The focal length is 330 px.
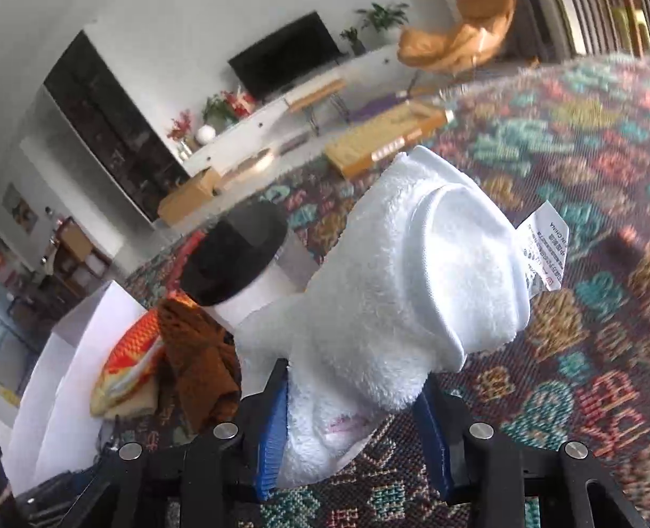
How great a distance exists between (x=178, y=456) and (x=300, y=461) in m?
0.04

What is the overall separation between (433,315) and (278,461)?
0.06 meters

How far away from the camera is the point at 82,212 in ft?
11.11

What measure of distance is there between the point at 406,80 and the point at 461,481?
2.81 meters

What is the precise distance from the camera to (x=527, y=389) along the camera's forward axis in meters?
0.15

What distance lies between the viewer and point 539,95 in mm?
375

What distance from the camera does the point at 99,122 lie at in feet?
8.37

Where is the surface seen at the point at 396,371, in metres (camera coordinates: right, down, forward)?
(0.020, 0.030, 0.089)

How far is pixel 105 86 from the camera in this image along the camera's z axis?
2.32 metres

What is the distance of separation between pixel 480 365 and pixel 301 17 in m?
2.88

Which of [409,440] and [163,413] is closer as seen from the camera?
[409,440]

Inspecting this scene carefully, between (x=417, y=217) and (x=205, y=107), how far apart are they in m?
3.16

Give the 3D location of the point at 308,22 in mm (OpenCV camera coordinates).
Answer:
(-173, -1983, 2165)

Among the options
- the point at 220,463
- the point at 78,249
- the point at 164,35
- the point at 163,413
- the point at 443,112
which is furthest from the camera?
the point at 78,249

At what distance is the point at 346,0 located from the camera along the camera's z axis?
6.724 ft

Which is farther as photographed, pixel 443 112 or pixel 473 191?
pixel 443 112

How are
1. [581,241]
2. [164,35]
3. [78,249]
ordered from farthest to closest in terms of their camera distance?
[78,249] → [164,35] → [581,241]

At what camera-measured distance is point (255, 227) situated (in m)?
0.21

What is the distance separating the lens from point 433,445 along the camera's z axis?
7.2 cm

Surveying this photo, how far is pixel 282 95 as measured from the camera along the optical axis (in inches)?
98.40

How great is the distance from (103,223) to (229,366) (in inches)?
174.08

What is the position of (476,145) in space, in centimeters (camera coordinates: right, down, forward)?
(18.0, -14.6, 35.1)

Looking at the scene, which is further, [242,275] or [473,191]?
[242,275]
